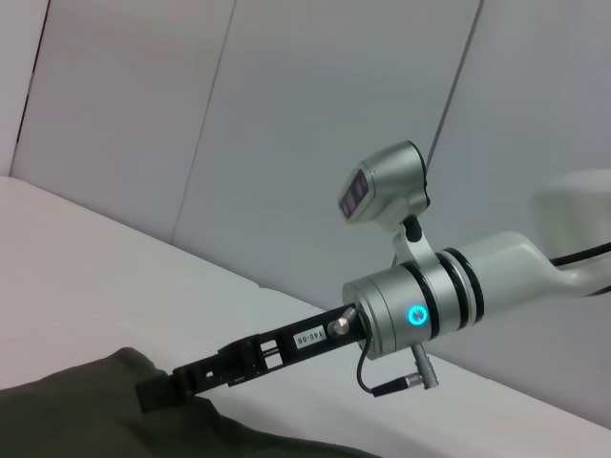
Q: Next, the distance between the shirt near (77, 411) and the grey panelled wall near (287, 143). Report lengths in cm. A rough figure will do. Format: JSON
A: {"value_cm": 56}
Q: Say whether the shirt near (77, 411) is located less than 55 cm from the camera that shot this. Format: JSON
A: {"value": true}
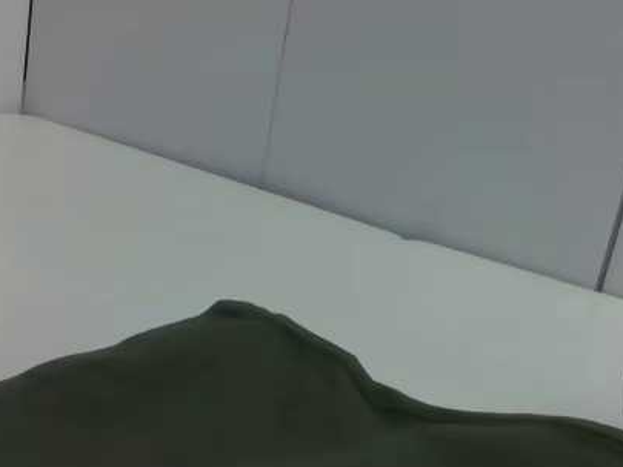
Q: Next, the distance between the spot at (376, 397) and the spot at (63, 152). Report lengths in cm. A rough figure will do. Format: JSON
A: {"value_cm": 62}
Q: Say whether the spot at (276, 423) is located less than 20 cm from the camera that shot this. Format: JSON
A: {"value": false}
